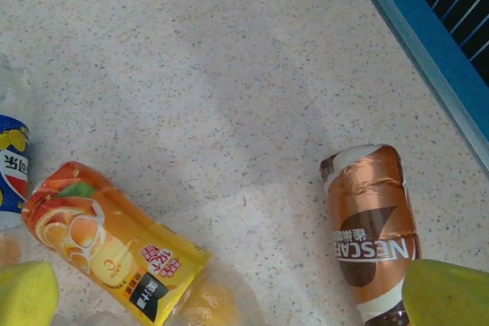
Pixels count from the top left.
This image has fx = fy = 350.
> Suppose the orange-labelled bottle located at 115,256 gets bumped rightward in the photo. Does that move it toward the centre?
yes
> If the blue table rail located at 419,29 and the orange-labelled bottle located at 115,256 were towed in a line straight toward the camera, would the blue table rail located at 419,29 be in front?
no
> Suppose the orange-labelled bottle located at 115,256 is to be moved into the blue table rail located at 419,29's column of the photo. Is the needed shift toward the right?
yes
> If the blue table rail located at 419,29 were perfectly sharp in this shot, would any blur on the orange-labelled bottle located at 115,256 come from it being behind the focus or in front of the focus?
in front of the focus
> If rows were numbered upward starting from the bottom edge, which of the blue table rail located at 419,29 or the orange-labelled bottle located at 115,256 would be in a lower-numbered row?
the orange-labelled bottle
